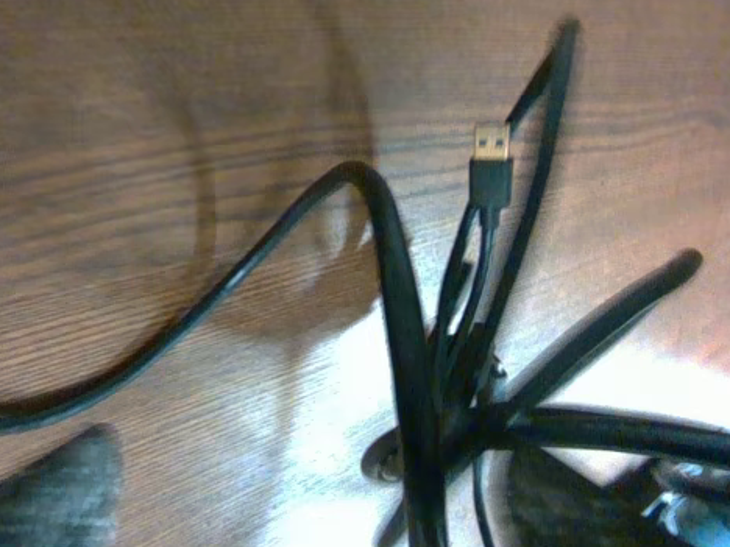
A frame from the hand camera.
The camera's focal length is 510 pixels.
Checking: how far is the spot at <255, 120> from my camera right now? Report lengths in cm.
17.7
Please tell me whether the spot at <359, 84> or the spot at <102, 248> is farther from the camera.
spot at <359, 84>
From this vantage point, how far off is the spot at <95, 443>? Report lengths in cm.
8.1
